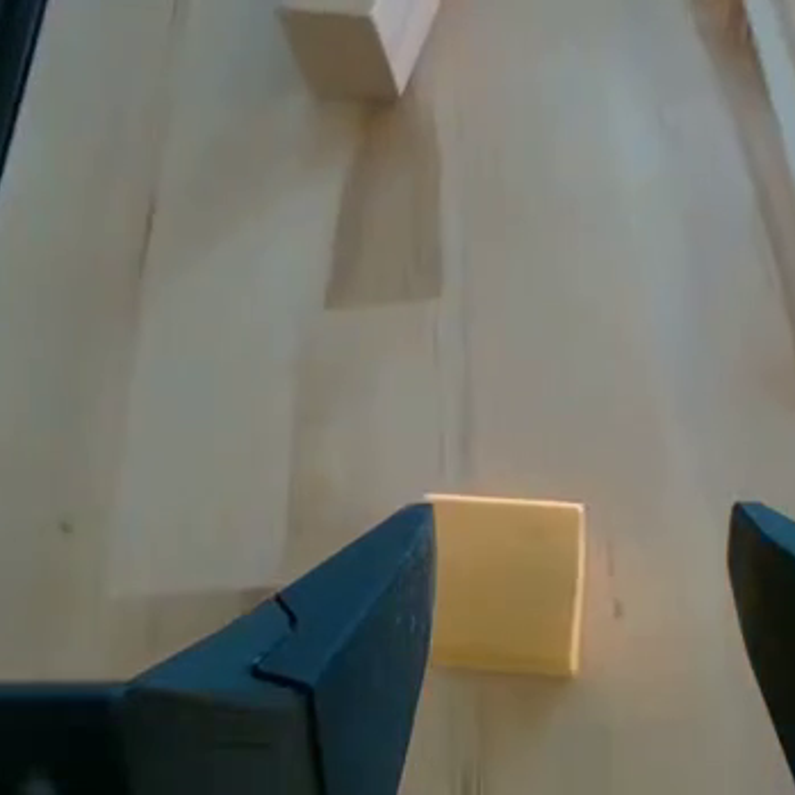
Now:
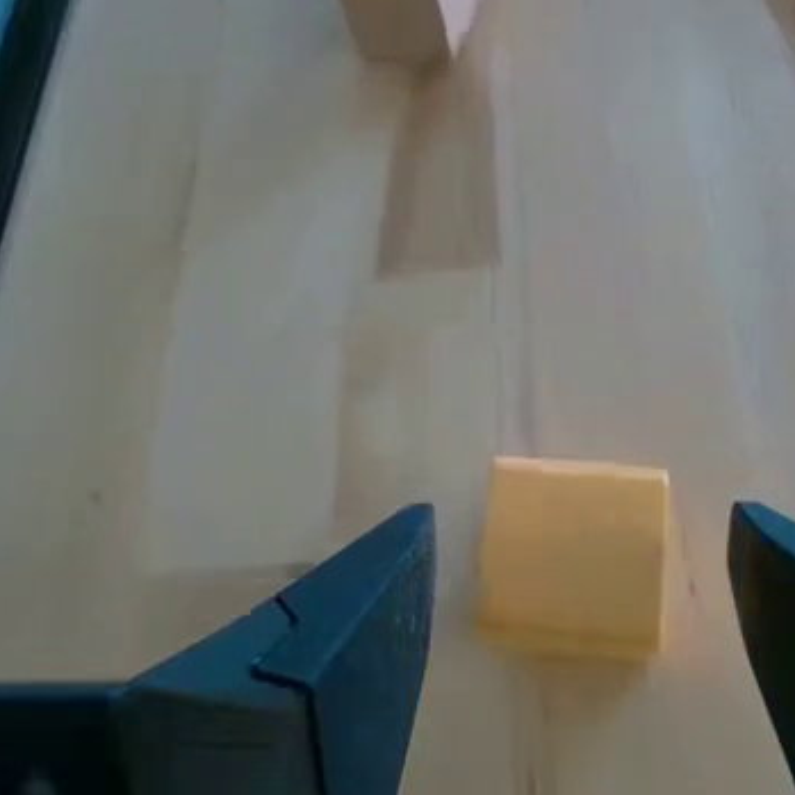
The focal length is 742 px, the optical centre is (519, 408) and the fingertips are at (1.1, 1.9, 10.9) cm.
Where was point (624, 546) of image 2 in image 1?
[544, 573]
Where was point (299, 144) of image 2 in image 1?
[254, 181]
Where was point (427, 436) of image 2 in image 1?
[373, 464]
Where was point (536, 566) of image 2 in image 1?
[461, 593]
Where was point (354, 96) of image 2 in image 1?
[304, 134]
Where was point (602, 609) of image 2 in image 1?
[525, 631]
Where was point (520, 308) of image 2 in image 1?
[461, 339]
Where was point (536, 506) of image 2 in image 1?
[467, 536]
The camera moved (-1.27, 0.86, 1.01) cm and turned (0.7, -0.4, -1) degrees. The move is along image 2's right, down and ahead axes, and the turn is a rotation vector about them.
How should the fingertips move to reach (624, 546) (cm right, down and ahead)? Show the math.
Same point in image 1: (544, 573)
Lens distortion: small
Without the rotation = (544, 573) rotated by (-0.7, 0.4, 1) degrees = (546, 583)
Shift in x = 546 - 624 = -78 px
Pixels from centre = 546 - 519 = 27 px
Depth = (focal length × move right - pixels from centre × move ahead) / shift = (742 × (-1.27) - 27 × 1.01) / (-78) = (-942.34 - 27.27) / (-78) = -969.61 / (-78) = 12.4 cm
Right of the camera = (x - centre x) × depth / focal length = (624 - 519) × 12.4 / 742 = 1.8 cm
Down from the camera = (y - centre y) × depth / focal length = (546 - 408) × 12.4 / 742 = 2.3 cm
Offset = (right, down, depth) - fingertips = (1.8, 2.3, 12.4) - (1.1, 1.9, 10.9) = (0.7, 0.4, 1.5) cm
If I closed now, would that point be between the fingertips? maybe
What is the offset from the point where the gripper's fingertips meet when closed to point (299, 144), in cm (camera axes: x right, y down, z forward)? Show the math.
Same point in image 1: (254, 181)
Lens distortion: small
Without the rotation = (254, 181) rotated by (-0.7, 0.4, 1) degrees = (265, 187)
Shift in y = 187 - 144 = 43 px
Pixels from centre = 187 - 408 = -221 px
Depth = (focal length × move down - pixels from centre × move ahead) / shift = (742 × 0.86 - (-221) × 1.01) / 43 = (638.12 - (-223.21)) / 43 = 861.33 / 43 = 20.0 cm
Right of the camera = (x - centre x) × depth / focal length = (299 - 519) × 20.0 / 742 = -5.9 cm
Down from the camera = (y - centre y) × depth / focal length = (144 - 408) × 20.0 / 742 = -7.1 cm
Offset = (right, down, depth) - fingertips = (-5.9, -7.1, 20.0) - (1.1, 1.9, 10.9) = (-7.0, -9.0, 9.1) cm
If I closed now, would that point be between the fingertips? no
